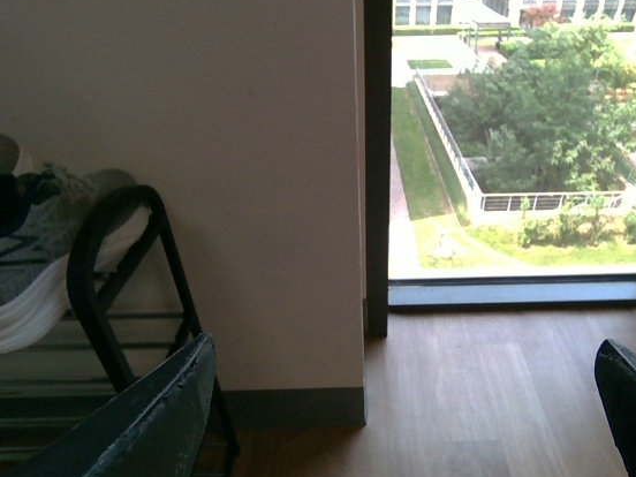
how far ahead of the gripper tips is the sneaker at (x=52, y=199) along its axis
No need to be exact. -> around 12 in
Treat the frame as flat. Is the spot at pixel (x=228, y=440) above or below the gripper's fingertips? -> below
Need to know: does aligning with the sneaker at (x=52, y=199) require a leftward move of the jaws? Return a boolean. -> true
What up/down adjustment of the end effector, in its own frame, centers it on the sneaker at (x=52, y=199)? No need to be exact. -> 4 in down
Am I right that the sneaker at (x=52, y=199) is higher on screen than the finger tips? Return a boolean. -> true
